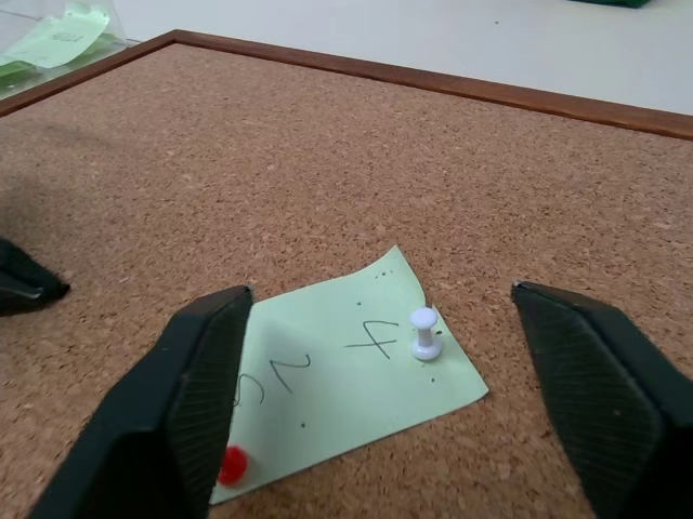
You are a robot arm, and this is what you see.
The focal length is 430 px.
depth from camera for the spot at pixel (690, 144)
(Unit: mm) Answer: 166
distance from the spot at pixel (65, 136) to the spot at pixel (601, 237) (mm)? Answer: 244
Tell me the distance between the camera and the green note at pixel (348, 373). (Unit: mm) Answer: 106
